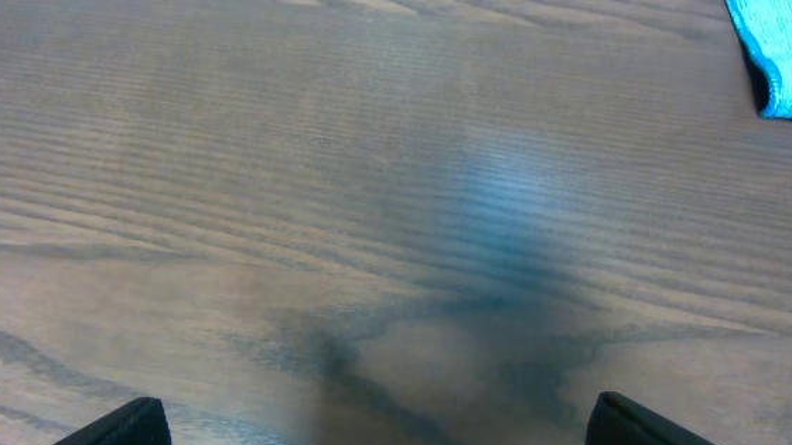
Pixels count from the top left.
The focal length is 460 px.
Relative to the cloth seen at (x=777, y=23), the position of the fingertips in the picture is lower.
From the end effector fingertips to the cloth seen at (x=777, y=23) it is 0.339 m.
